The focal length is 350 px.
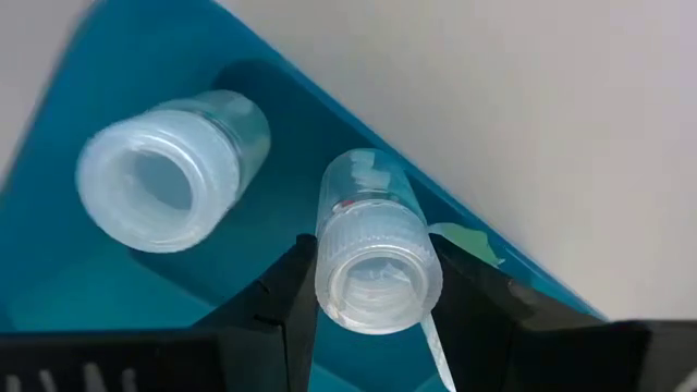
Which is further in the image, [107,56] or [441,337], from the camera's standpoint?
[107,56]

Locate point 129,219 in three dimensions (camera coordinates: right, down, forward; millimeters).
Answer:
(-54, 7, 88)

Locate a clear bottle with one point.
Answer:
(375, 256)

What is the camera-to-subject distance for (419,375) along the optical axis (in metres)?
0.185

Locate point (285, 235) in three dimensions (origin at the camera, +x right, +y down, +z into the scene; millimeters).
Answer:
(-26, 19, 158)

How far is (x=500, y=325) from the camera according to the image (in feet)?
0.205

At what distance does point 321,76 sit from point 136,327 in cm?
15.2

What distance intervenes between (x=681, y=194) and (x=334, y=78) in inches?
6.06

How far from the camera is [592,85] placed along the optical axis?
0.135 metres

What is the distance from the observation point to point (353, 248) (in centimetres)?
8.9

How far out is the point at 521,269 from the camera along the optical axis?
162 millimetres

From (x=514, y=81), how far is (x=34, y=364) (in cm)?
15.1

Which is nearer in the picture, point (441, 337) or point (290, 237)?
point (441, 337)

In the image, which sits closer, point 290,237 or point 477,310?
point 477,310

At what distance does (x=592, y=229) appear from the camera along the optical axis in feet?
0.509

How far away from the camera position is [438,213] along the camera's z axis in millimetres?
154

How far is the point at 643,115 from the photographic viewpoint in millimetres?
139

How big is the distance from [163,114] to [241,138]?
0.070ft
